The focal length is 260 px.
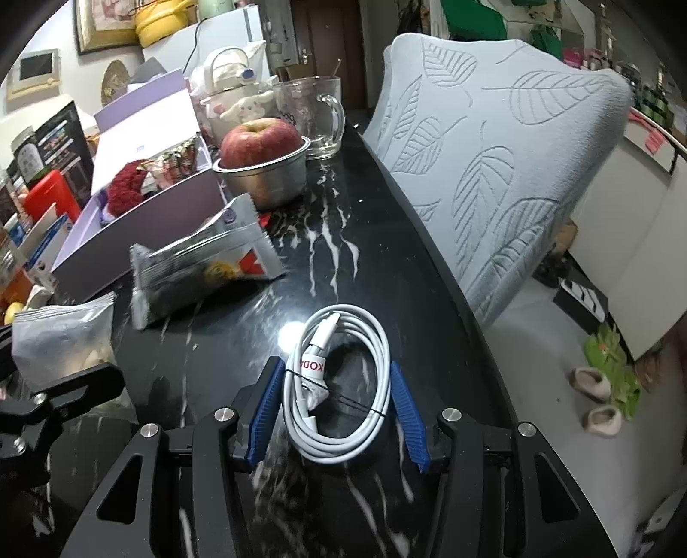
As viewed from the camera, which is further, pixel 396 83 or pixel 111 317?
pixel 396 83

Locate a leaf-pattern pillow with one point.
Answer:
[494,172]

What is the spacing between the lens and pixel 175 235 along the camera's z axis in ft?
0.744

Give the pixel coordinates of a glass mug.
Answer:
(314,116)

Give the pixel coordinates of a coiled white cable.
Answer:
(339,382)

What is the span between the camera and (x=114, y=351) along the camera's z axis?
156 mm

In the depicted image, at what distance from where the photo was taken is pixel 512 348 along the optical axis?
2.829 feet

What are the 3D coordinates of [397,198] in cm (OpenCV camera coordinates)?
(5.8, -9.3, 24.2)

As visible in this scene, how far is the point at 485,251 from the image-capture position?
25.3 cm

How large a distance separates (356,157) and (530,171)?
21.6 cm

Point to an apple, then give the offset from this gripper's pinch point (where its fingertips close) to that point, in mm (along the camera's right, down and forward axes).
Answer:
(260,142), offset (-66, -162, 59)

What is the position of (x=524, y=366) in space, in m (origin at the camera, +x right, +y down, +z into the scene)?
(0.718, 0.282, 0.807)

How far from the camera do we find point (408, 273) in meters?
0.179

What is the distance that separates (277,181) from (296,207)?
3.6 centimetres

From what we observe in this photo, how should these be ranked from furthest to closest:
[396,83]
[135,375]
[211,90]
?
[396,83] > [211,90] > [135,375]

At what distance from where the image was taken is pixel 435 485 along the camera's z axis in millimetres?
96

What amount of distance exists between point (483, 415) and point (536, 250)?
18.1 centimetres

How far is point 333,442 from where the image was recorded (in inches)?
3.78

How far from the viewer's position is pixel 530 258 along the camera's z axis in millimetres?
208

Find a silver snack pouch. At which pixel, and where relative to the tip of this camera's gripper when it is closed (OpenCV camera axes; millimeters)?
(202, 266), offset (-89, -54, 27)

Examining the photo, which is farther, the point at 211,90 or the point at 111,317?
the point at 211,90
